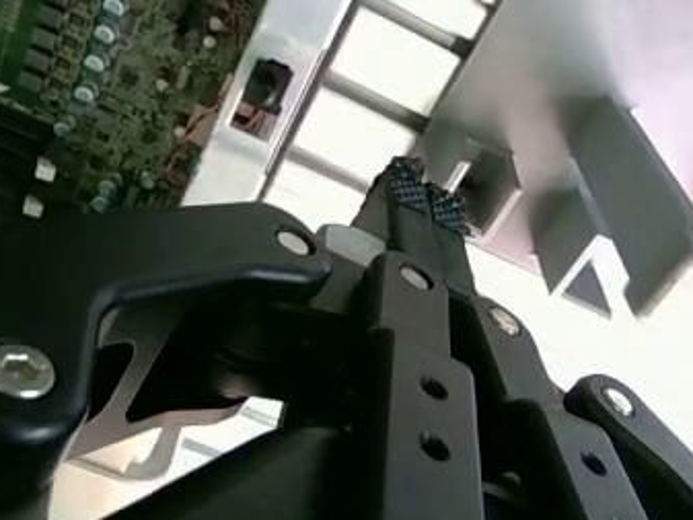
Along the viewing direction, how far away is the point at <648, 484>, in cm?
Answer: 10.5 cm or so.
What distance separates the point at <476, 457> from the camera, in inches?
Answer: The depth is 3.4 in.
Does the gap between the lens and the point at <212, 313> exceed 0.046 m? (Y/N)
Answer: Y
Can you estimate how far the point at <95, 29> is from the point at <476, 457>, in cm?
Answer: 30.1 cm
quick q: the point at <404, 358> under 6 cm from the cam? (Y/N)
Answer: N
